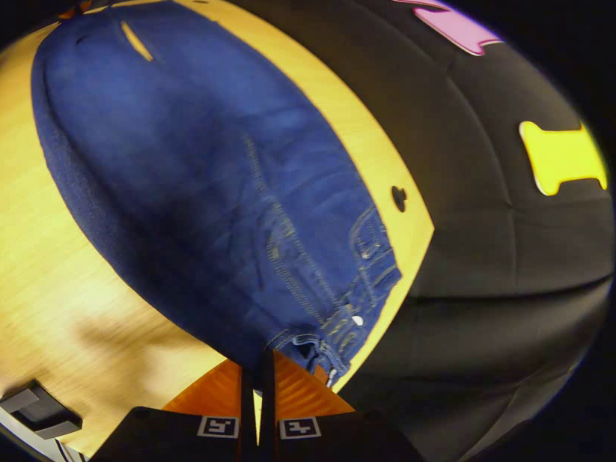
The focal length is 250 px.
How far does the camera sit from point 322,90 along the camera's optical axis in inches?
15.33

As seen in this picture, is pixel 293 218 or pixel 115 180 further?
pixel 293 218

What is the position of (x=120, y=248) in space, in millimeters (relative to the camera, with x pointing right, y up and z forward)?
(-110, -10, 110)

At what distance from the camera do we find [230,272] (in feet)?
0.52

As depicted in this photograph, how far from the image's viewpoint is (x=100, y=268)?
10.7cm

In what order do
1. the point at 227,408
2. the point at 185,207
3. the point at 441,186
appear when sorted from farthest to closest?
the point at 441,186
the point at 185,207
the point at 227,408

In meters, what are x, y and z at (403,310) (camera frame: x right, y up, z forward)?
(0.300, -0.260, 0.653)

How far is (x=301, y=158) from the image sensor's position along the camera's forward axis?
0.25 metres

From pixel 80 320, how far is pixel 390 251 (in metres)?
0.37

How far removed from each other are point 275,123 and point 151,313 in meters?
0.24

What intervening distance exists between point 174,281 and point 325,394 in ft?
0.38

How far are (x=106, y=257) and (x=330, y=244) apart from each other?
0.20m

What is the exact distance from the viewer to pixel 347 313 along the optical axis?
0.744ft

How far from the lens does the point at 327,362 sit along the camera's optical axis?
0.18 metres

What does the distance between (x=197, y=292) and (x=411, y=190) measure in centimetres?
50.8

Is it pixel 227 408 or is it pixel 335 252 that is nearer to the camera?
pixel 227 408

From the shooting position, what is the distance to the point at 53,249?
0.09m

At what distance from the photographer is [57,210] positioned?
0.310 ft

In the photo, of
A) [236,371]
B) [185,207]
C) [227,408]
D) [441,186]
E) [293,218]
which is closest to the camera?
[227,408]

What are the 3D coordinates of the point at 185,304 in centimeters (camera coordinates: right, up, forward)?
(-7.6, -5.2, 12.8)

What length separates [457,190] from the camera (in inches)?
17.79

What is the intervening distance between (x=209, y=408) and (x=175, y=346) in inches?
3.42

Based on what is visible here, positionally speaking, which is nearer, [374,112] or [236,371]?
[236,371]
